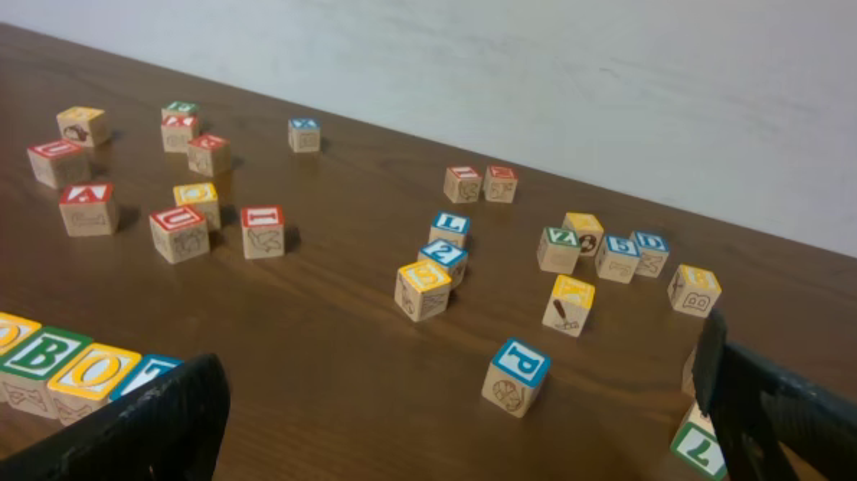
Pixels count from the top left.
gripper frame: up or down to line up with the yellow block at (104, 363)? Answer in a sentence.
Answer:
It's down in the gripper's frame.
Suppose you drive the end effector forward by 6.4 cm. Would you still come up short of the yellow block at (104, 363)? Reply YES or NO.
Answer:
YES
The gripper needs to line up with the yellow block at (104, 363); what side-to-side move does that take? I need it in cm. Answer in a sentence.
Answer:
It's 18.2 cm left.
